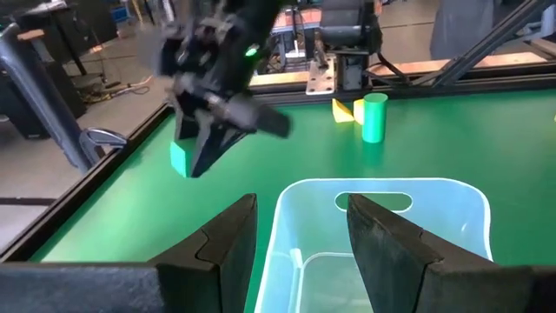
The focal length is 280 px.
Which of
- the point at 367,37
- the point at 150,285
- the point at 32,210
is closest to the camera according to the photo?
the point at 150,285

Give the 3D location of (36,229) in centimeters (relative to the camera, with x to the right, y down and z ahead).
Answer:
(-27.8, 8.1, 31.8)

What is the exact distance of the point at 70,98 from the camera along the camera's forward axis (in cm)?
291.4

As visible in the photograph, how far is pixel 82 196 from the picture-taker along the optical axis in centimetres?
37.4

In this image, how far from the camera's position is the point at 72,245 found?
311mm

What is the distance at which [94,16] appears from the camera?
12.575ft

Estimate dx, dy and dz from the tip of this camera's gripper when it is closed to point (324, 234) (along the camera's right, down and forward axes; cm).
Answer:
(2.8, 4.6, 13.2)

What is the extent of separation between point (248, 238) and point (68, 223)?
0.364 meters

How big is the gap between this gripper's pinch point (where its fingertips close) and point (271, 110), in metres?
0.119

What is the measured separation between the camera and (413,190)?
0.204m

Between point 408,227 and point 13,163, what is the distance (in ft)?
10.610

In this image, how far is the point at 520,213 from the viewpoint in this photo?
0.260 meters

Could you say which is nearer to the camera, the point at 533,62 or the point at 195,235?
the point at 195,235

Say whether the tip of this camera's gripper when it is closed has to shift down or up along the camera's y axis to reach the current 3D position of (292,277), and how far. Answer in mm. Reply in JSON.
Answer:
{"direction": "down", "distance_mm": 79}

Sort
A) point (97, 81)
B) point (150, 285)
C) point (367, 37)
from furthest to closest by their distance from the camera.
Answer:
point (97, 81)
point (367, 37)
point (150, 285)

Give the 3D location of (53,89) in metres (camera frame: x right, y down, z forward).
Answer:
(-1.193, -0.362, 1.466)

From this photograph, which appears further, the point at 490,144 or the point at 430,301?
the point at 490,144

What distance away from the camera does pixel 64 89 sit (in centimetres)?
285.8

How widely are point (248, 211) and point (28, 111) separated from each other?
3404 mm

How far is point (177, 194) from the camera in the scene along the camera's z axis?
35.8 cm

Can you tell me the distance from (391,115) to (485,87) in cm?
16.3

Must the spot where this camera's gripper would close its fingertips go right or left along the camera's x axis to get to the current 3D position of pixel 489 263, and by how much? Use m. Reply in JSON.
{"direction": "right", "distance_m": 0.034}

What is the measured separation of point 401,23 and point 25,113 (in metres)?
4.411

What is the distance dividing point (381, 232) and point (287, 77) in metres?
0.580

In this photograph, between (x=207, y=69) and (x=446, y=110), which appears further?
(x=446, y=110)

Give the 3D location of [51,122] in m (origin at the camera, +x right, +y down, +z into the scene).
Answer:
(-1.220, -0.196, 1.488)

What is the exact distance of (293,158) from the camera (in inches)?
15.16
